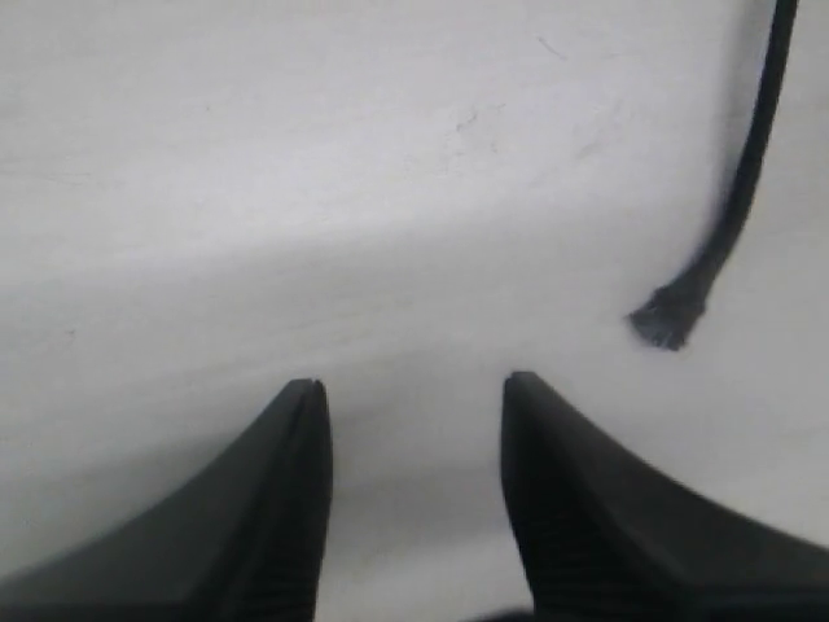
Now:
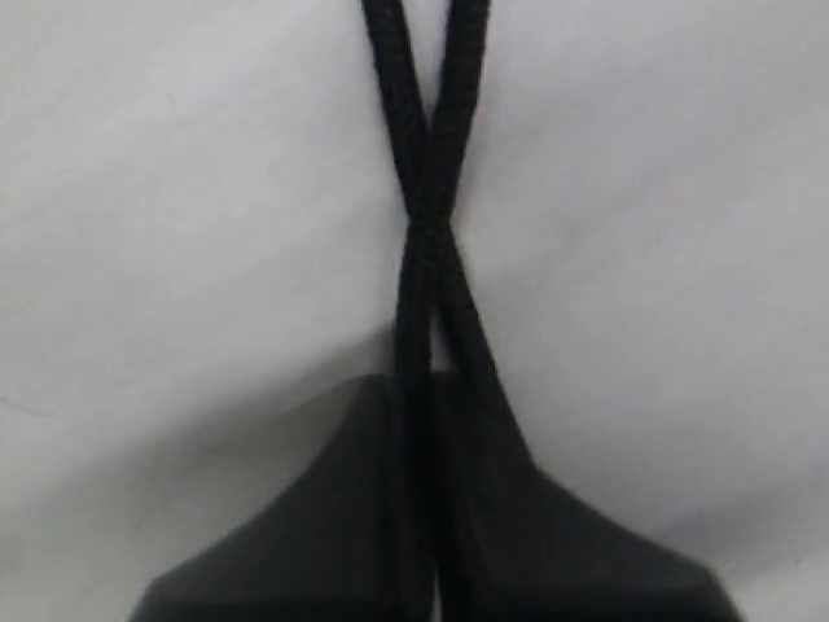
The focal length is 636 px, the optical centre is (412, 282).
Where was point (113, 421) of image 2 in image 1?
[597, 84]
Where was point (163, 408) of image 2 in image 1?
[630, 86]
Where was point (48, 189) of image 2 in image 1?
out of view
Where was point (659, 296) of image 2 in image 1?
out of view
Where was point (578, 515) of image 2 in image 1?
on the gripper
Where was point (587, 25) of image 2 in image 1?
out of view
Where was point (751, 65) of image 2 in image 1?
out of view
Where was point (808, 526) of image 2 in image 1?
out of view
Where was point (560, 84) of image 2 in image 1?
out of view
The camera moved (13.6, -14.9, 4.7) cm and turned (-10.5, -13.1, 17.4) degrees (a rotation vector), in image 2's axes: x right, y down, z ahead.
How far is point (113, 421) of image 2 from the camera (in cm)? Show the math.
Same point in image 1: (597, 84)
Lens distortion: small
Without the rotation = (597, 84) rotated by (10.5, 13.1, -17.4) degrees = (689, -160)
Shift in y = -160 - 421 = -581 px
Pixels from centre = -160 - 282 = -442 px
Depth = (focal length * move down - pixels from centre * move ahead) / shift = (636 * (-14.9) - (-442) * 4.7) / (-581) = (-9476.4 - (-2077.4)) / (-581) = -7399 / (-581) = 12.7 cm
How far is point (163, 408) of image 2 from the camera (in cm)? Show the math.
Same point in image 1: (630, 86)
Lens distortion: small
Without the rotation = (630, 86) rotated by (10.5, 13.1, -17.4) degrees = (731, -175)
Shift in y = -175 - 408 = -583 px
Pixels from centre = -175 - 282 = -457 px
Depth = (focal length * move down - pixels from centre * move ahead) / shift = (636 * (-14.9) - (-457) * 4.7) / (-583) = (-9476.4 - (-2147.9)) / (-583) = -7328.5 / (-583) = 12.6 cm
